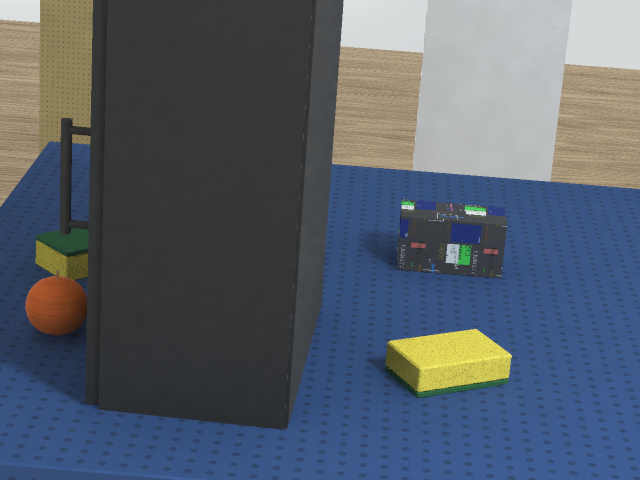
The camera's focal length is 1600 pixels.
<question>Based on this photo, what's the distance between the box at (451, 238) and the sponge at (447, 363)? Tell me briefly.</question>
<answer>About 0.35 m.</answer>
<question>Distance between the spot at pixel (315, 285) and the spot at pixel (130, 115) please
Tell me briefly.</question>
<answer>Estimated: 0.36 m.</answer>
<question>How far is the box at (451, 238) from where the picture was taken? Tell me briefly.</question>
<answer>Somewhere near 1.98 m.</answer>
<question>From the camera, how far is the sponge at (447, 363)? Answer in a sentence.</question>
<answer>I'd say 1.66 m.</answer>
<question>Between the spot at pixel (296, 327) and the spot at pixel (295, 250), what's the distance? Tell me briefly.</question>
<answer>Roughly 0.09 m.</answer>
<question>distance camera the spot at pixel (430, 389)
Answer in a sentence.</question>
<answer>The camera is 1.66 m from the spot at pixel (430, 389).</answer>
